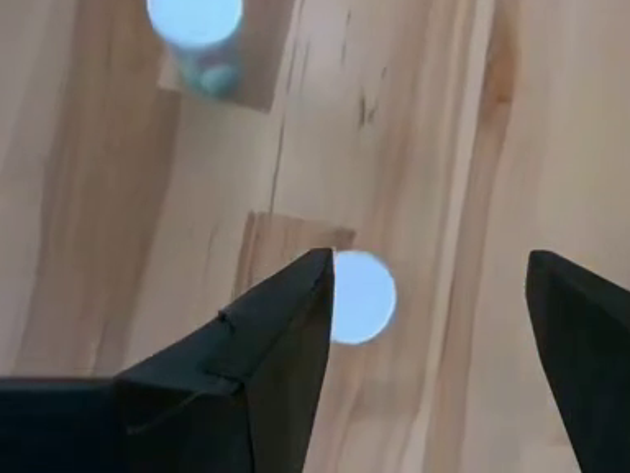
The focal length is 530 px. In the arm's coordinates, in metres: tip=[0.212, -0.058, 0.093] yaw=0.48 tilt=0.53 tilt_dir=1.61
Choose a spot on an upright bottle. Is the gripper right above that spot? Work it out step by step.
Upright bottle: pixel (361, 293)
Spot straight below the gripper: (383, 269)
Error right in the image ≈ -0.007 m
Error up in the image ≈ -0.007 m
Image right, in the arm's axes = (cos(yaw), sin(yaw)) = (cos(0.48), sin(0.48)) = (0.887, 0.462)
Image up, in the arm's axes = (-sin(yaw), cos(yaw)) = (-0.462, 0.887)
Move = error right * image right + error up * image up = -0.007 * (0.887, 0.462) + (-0.007) * (-0.462, 0.887) = (-0.003, -0.009) m
Target = tip + move = (0.212, -0.058) + (-0.003, -0.009) = (0.209, -0.067) m
Length of the move = sqrt((-0.003)^2 + (-0.009)^2) = 0.009 m
Lined up (within 0.02 m)? 0.009 < 0.02, so yes
